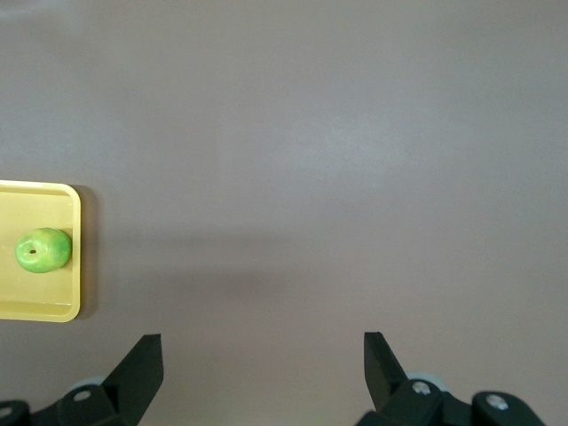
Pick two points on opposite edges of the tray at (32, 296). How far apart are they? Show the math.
Actual size ≈ 26.5 cm
Opposite edges: (40, 183), (40, 320)
Size in pixels = 320 − 183 = 137 px
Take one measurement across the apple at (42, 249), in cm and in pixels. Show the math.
Actual size ≈ 8.0 cm
Opposite edges: (40, 228), (45, 272)
Size in pixels = √((45 − 40)² + (272 − 228)²) = 44 px
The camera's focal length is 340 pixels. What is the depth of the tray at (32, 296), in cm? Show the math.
Distance = focal length × actual size / size in pixels = 340 × 26.5 / 137 = 65.8 cm
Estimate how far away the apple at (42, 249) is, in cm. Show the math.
Distance = focal length × actual size / size in pixels = 340 × 8.0 / 44 = 61.8 cm
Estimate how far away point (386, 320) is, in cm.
66.2
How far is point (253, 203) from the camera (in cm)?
64.6
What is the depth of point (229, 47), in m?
0.62
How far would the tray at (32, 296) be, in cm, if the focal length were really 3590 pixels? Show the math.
Distance = focal length × actual size / size in pixels = 3590 × 26.5 / 137 = 694.4 cm
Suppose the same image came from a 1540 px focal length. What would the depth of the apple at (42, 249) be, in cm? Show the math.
Distance = focal length × actual size / size in pixels = 1540 × 8.0 / 44 = 280.0 cm
